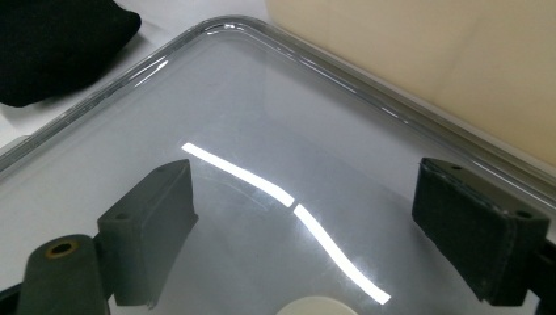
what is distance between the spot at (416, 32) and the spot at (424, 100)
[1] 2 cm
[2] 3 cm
[2]
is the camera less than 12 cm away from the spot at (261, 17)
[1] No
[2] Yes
[1]
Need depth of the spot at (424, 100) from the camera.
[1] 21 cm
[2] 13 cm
[2]
